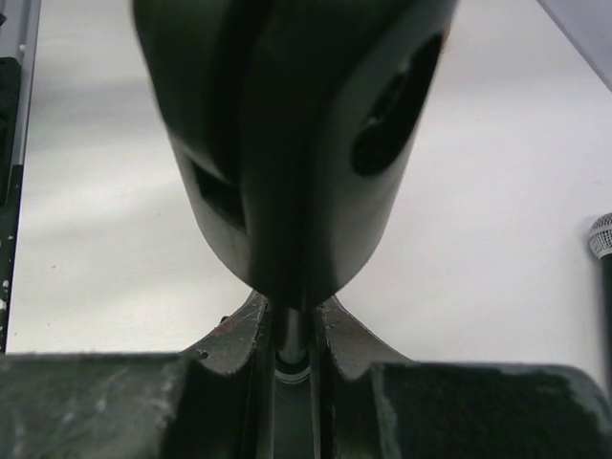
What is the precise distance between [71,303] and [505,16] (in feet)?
2.162

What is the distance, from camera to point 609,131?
1.479ft

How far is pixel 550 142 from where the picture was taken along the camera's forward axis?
17.16 inches

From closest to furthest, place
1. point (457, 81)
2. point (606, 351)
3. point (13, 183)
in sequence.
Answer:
1. point (606, 351)
2. point (13, 183)
3. point (457, 81)

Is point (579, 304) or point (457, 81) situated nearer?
point (579, 304)

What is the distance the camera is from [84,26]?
46.9 cm

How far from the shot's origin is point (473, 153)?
42.0 centimetres

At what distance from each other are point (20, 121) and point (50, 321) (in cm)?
23.0

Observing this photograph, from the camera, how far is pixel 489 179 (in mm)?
404

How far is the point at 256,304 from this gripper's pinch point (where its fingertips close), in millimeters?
41

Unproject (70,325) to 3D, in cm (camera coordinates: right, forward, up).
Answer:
(-19.4, 30.6, -7.7)

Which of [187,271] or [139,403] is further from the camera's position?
[187,271]

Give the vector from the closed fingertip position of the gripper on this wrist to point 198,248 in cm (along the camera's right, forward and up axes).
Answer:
(-9.5, 19.5, 0.6)

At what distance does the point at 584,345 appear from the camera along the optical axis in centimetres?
32.8

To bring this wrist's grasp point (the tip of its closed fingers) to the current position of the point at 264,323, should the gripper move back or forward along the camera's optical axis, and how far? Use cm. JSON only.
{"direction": "back", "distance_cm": 5.3}

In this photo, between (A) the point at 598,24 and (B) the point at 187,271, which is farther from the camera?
(A) the point at 598,24

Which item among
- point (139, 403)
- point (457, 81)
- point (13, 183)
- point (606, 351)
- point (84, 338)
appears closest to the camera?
point (139, 403)

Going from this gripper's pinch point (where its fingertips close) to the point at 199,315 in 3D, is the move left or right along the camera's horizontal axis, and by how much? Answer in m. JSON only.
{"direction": "left", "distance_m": 0.087}

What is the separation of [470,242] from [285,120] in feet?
1.193

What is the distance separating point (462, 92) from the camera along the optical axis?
46.3 centimetres

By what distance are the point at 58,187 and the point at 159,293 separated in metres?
0.154

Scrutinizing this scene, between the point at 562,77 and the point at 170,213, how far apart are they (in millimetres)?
522

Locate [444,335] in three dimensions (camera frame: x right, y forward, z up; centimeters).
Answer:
(12.0, 32.4, -8.9)

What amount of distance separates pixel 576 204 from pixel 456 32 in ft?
0.944

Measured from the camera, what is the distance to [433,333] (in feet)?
1.062

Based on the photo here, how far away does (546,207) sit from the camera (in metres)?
0.393

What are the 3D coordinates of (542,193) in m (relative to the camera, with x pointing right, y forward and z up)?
(0.256, 0.401, 0.042)
